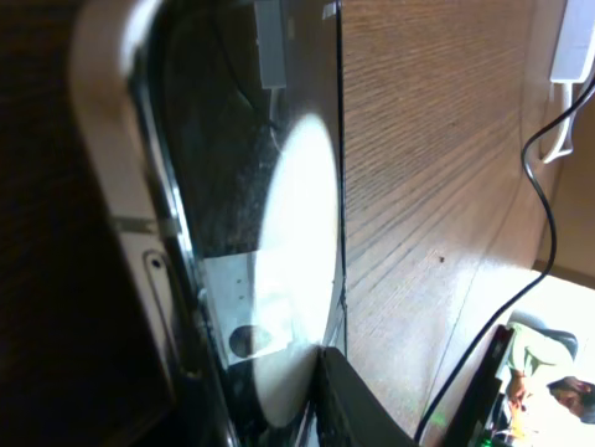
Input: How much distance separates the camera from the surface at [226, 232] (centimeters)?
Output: 6.5
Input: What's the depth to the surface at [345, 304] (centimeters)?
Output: 14.0
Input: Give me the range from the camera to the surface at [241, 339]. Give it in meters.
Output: 0.070
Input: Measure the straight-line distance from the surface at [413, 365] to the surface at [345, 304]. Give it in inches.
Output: 4.9
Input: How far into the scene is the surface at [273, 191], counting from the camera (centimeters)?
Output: 7.3
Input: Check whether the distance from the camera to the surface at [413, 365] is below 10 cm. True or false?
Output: false
